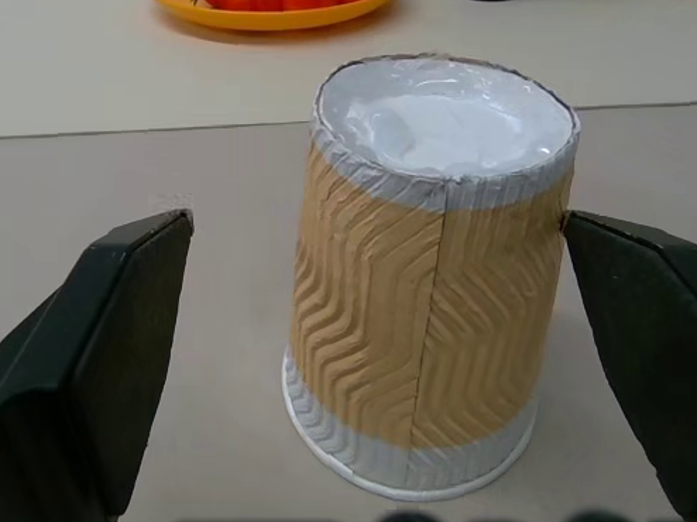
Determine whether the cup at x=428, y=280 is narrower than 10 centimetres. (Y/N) Y
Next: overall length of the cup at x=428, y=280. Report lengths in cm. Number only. 10.4
